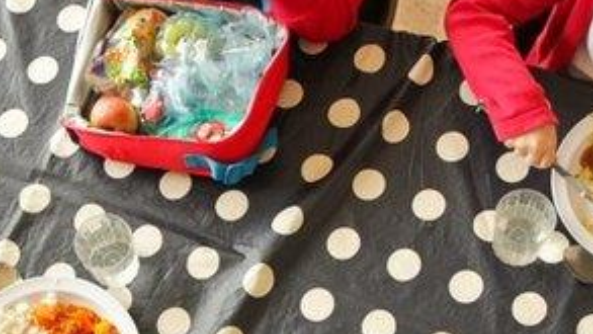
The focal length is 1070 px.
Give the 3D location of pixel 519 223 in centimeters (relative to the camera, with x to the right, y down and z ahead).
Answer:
(33, 8, 158)

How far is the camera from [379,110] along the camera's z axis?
1.69m

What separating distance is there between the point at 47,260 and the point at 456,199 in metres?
0.64

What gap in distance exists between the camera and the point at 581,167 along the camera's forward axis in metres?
1.62

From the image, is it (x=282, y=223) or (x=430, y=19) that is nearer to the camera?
(x=282, y=223)

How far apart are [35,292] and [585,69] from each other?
99cm

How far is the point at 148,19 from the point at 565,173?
0.69 metres

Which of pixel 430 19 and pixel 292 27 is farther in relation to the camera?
pixel 430 19

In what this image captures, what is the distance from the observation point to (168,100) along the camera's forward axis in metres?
1.67

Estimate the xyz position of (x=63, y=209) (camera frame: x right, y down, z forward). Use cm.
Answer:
(-37, 7, 168)

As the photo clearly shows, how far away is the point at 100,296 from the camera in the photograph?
5.17 feet

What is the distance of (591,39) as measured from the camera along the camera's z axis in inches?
71.3

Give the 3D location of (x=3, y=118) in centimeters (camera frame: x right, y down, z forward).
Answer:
(-48, -8, 175)

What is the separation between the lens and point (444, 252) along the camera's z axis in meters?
1.58

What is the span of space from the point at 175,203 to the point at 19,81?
35 cm

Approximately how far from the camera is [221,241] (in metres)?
1.63

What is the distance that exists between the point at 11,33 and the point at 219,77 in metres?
0.40

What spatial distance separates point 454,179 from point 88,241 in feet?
1.85

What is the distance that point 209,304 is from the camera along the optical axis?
62.4 inches

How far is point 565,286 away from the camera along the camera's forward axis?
1540 mm
